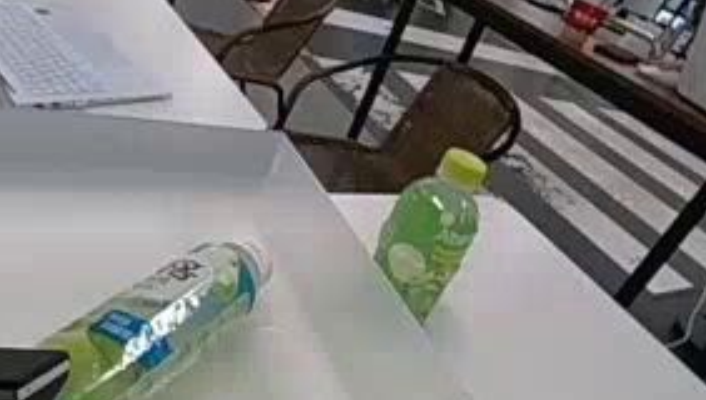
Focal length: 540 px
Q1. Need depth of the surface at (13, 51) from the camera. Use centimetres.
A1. 75.5 cm, roughly.

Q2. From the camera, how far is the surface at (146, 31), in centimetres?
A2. Estimated at 101.4 cm.

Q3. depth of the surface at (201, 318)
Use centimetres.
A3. It's roughly 28.9 cm from the lens.

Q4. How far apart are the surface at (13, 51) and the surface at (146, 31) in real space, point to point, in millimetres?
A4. Just about 298 mm.

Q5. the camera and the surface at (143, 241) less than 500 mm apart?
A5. Yes

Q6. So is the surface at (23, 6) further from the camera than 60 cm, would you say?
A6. Yes

